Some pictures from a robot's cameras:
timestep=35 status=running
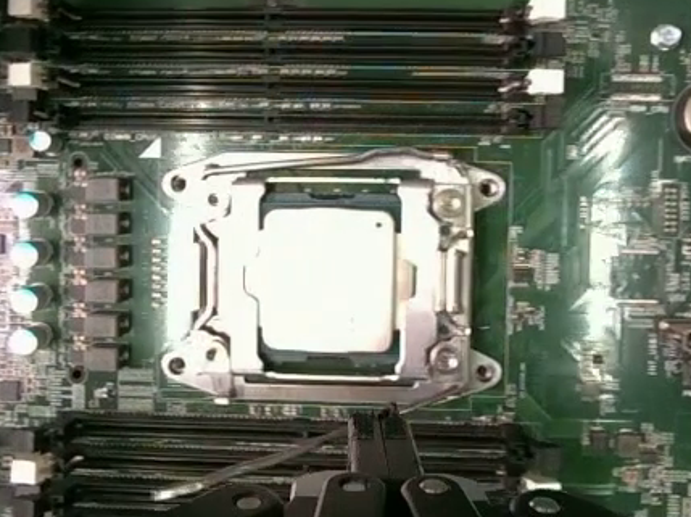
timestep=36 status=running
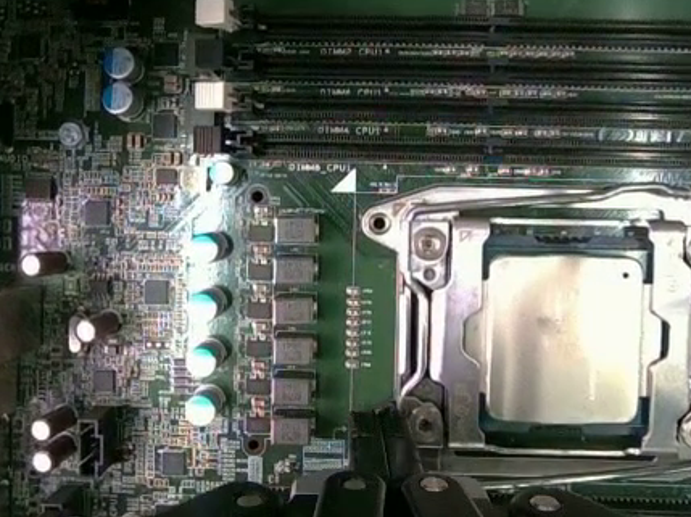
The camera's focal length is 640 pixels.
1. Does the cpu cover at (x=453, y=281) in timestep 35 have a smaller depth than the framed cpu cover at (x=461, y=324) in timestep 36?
No.
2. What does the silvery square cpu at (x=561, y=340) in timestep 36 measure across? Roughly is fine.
0.04 m.
